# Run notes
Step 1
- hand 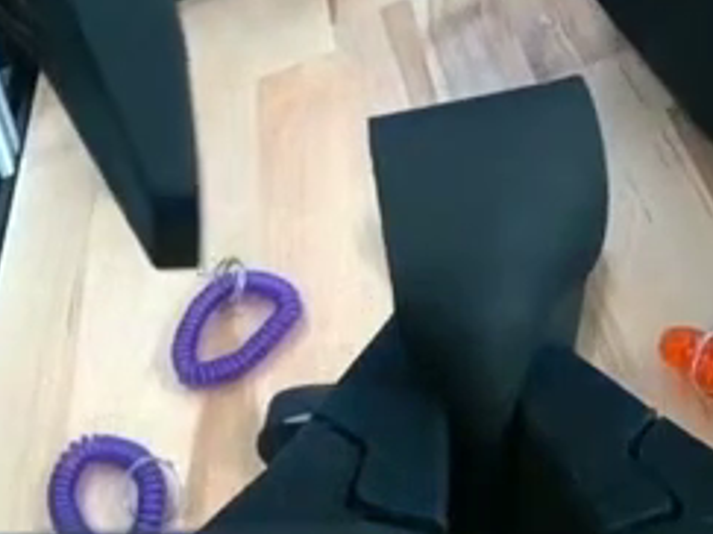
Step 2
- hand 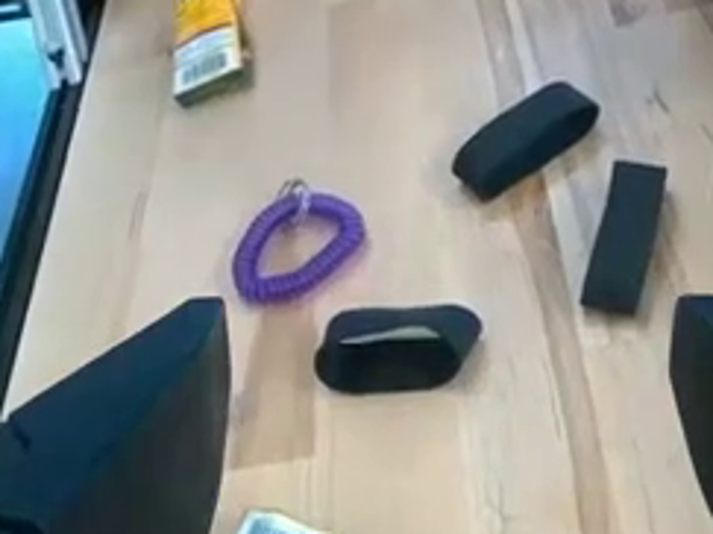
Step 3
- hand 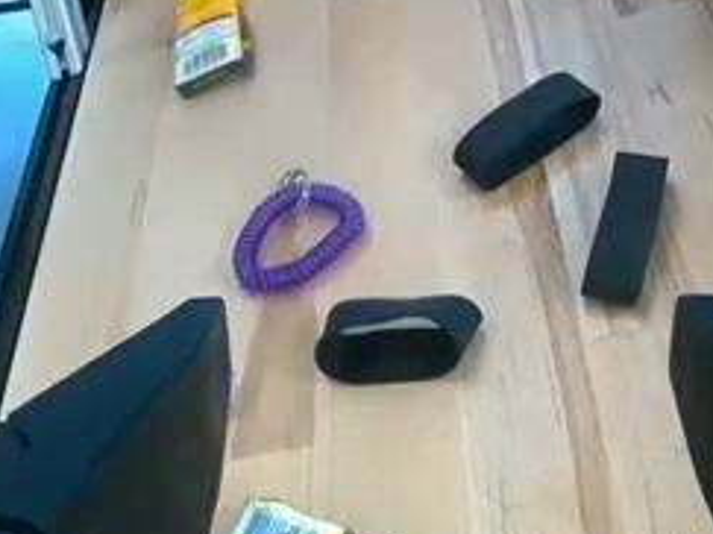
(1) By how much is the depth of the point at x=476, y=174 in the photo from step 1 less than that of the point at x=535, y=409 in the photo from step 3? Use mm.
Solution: 225 millimetres
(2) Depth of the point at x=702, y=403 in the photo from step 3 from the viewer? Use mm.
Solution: 99 millimetres
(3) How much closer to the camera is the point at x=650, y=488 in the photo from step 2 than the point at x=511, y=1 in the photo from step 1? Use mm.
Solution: 168 millimetres
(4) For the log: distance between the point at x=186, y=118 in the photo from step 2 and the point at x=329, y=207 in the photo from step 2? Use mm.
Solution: 114 millimetres
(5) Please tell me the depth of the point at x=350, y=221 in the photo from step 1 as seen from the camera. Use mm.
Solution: 401 millimetres
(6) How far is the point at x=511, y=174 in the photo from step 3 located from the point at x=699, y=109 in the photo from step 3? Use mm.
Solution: 75 millimetres
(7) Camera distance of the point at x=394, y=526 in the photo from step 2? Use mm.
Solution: 305 millimetres
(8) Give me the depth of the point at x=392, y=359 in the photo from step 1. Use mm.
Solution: 87 millimetres
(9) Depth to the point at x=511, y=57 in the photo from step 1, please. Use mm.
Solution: 427 millimetres
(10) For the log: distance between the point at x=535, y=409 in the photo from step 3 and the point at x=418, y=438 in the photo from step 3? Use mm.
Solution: 39 millimetres
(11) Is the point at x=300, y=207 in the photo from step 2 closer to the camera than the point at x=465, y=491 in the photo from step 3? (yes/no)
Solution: no
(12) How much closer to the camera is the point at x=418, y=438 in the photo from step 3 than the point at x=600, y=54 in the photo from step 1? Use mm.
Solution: 91 millimetres
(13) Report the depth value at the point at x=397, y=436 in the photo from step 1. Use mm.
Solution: 73 millimetres
